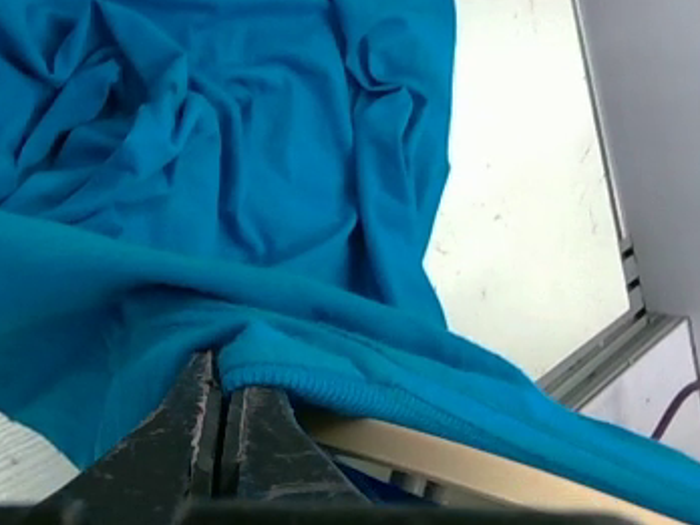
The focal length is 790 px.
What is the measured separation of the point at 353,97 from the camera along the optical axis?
0.469 meters

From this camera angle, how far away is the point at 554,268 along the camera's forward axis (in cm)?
62.9

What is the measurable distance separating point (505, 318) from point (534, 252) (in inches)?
2.35

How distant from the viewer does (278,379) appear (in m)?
0.126

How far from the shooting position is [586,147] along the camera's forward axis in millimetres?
660

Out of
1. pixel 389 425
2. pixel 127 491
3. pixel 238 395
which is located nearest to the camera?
pixel 127 491

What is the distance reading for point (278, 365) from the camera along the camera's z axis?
0.432 feet

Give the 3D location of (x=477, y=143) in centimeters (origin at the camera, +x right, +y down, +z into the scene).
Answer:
(8.7, -8.2, 56.2)

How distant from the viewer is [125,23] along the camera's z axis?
0.344 m

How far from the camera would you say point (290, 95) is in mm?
435

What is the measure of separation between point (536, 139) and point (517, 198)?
0.051m

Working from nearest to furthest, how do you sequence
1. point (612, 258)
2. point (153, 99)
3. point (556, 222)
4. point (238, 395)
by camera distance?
point (238, 395)
point (153, 99)
point (556, 222)
point (612, 258)

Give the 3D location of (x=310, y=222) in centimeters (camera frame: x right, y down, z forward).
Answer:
(-2.2, -2.2, 43.2)

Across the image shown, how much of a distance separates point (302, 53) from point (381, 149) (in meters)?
0.072

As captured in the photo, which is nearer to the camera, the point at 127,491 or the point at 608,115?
the point at 127,491

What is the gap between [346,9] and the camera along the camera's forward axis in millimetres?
455

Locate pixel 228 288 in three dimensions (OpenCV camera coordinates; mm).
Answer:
(-28, 6, 182)

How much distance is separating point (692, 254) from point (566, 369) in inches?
7.10

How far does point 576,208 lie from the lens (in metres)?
0.650

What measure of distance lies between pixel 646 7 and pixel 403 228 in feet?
1.132

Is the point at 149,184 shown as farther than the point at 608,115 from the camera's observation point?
No

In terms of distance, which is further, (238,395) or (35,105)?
(35,105)
